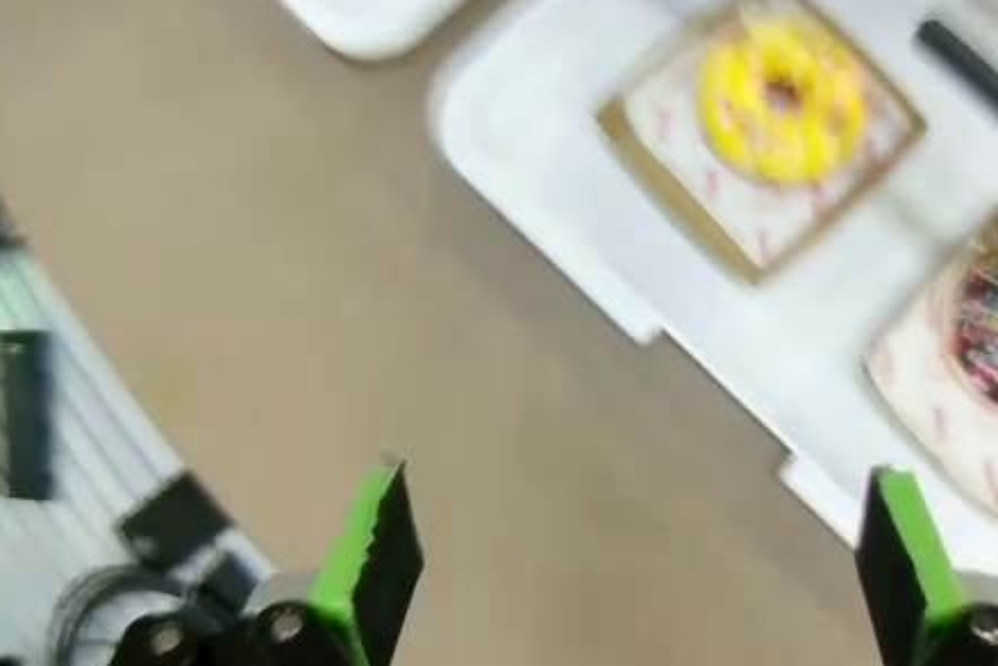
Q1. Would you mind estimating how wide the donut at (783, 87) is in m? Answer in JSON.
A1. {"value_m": 0.091}

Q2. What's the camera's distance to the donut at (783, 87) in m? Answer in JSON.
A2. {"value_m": 0.439}

